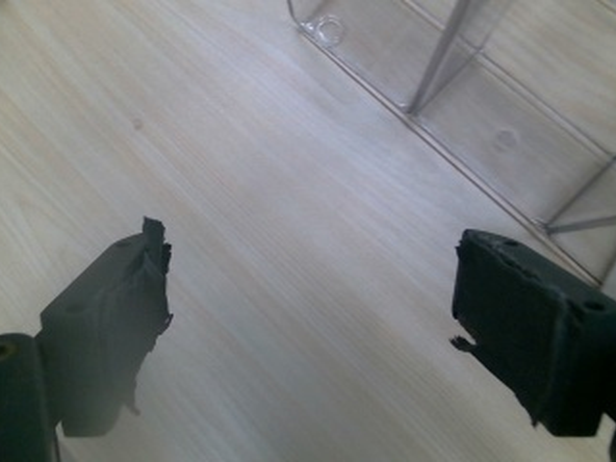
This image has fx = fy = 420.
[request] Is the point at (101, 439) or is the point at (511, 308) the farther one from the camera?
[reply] point at (101, 439)
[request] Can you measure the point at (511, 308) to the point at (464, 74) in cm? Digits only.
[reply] 15.9
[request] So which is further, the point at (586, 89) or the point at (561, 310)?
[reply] point at (586, 89)
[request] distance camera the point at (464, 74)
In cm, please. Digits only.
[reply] 20.7
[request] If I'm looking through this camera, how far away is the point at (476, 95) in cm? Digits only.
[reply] 20.6
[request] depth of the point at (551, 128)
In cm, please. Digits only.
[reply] 20.1
